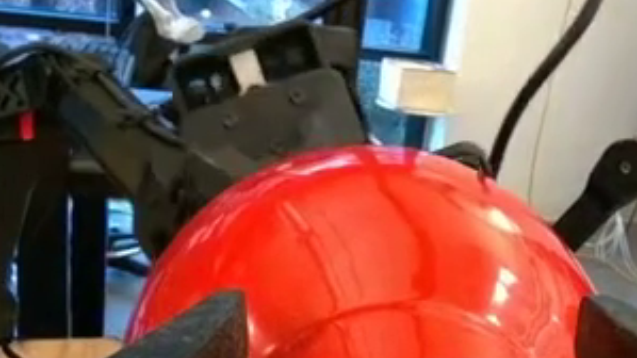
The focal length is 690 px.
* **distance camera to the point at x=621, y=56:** 2.55 meters
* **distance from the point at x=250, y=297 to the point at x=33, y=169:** 0.48 meters
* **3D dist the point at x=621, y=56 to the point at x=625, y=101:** 0.17 meters
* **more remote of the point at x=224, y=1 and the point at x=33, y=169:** the point at x=224, y=1
